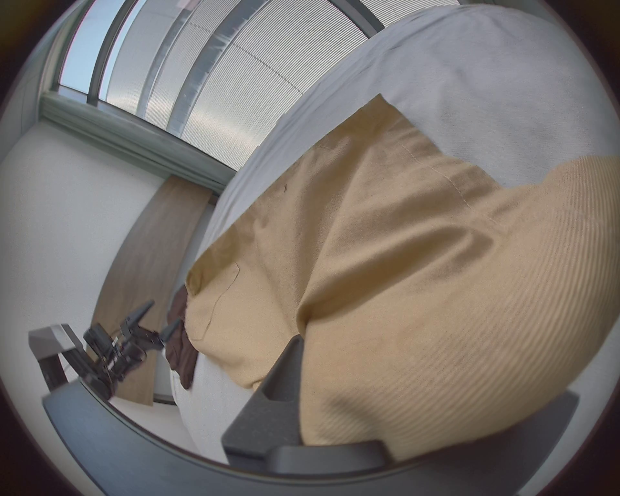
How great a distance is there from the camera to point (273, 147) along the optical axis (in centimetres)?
48.8

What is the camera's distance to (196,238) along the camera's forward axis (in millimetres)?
1015

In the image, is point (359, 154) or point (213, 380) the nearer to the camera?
point (359, 154)

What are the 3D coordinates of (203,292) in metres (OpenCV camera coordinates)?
(-0.232, 0.094, 0.322)

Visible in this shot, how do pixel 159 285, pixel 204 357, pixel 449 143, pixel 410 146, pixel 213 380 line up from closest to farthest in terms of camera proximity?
1. pixel 449 143
2. pixel 410 146
3. pixel 213 380
4. pixel 204 357
5. pixel 159 285

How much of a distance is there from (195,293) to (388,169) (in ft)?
1.41

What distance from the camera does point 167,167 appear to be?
95.9 cm

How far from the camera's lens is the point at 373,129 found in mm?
167

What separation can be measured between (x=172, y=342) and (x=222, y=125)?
134.5 centimetres

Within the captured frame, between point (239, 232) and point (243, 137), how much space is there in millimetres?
1185

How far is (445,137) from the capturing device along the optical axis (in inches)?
3.31

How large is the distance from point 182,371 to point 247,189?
1.828 ft

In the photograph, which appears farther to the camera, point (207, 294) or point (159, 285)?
point (159, 285)

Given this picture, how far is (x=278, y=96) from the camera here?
0.84 meters

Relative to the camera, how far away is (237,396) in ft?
0.52

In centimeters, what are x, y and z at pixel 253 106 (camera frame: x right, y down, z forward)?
(-37.9, -96.4, 88.5)

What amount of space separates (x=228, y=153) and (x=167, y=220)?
682mm

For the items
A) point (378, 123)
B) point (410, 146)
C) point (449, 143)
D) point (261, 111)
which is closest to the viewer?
point (449, 143)

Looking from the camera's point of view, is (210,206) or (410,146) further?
(210,206)

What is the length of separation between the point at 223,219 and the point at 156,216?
722 millimetres

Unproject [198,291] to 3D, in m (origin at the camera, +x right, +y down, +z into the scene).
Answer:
(-0.254, 0.098, 0.333)

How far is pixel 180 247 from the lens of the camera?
0.90 m

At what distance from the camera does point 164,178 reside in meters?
1.03
